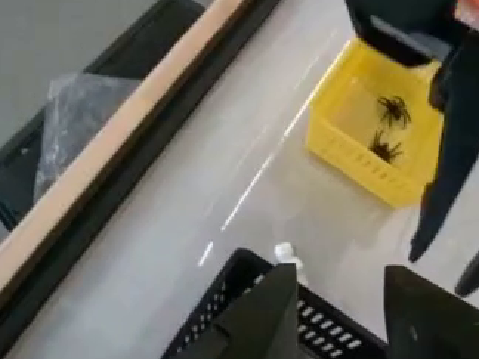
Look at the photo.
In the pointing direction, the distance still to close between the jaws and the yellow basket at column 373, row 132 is 28.8 cm.
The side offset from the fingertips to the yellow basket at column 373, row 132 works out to 4.8 cm to the right.
